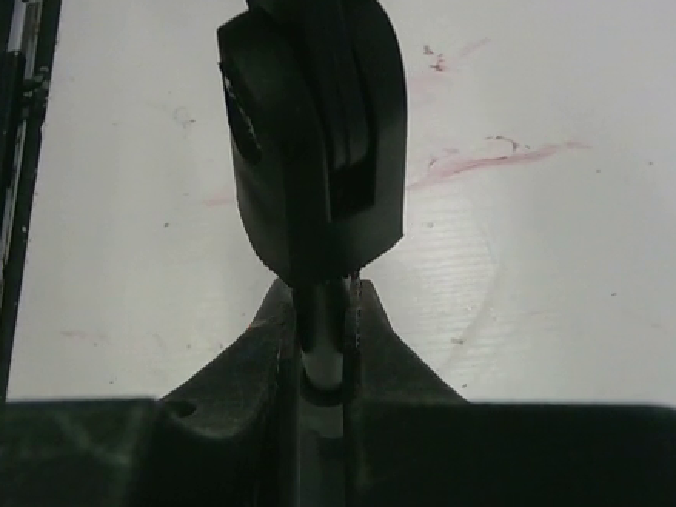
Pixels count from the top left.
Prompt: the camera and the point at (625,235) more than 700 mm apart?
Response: no

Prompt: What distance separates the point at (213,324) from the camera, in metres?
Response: 0.358 m

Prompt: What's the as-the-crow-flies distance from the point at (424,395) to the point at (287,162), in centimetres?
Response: 3.6 cm

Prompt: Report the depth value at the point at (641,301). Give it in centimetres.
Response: 32.6 cm

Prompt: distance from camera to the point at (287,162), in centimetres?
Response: 8.1 cm

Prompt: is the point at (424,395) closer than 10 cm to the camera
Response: yes

